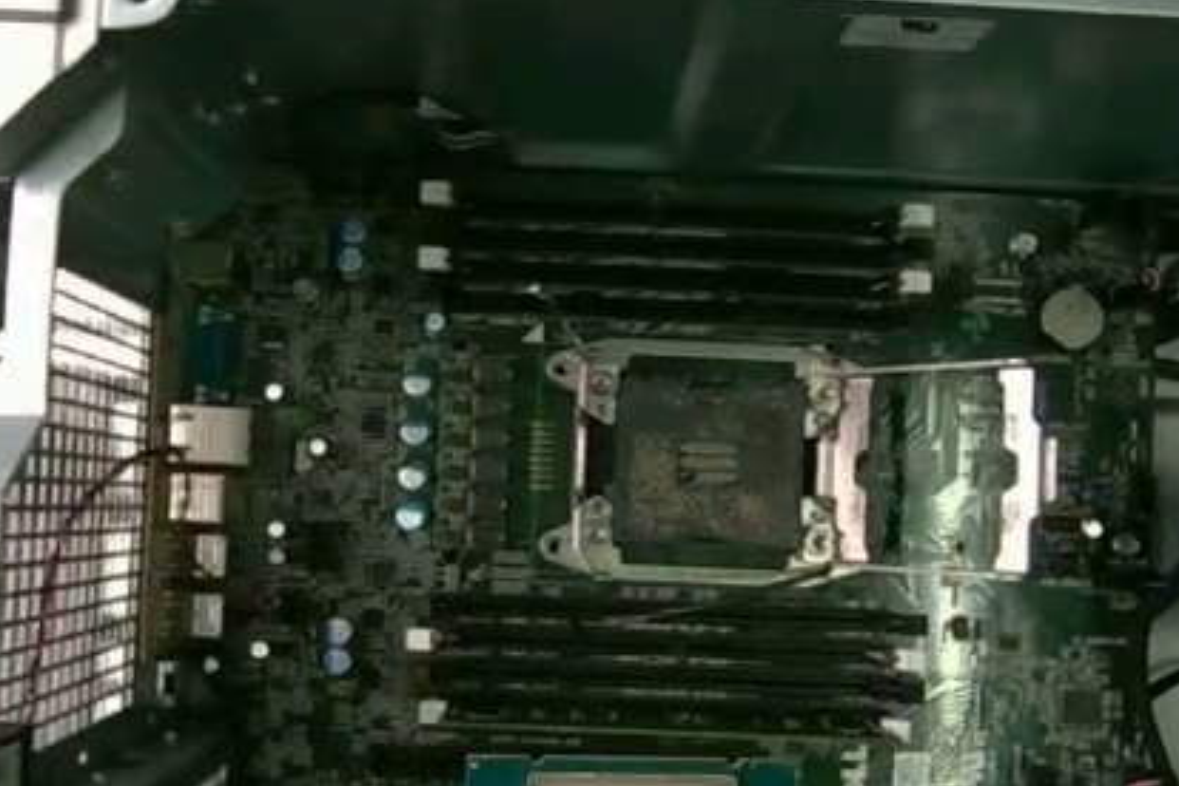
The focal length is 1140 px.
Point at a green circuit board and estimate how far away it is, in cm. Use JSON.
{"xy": [437, 605], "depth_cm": 35.0}
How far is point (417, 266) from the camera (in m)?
0.356
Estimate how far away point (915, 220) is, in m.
0.343
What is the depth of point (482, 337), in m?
0.357
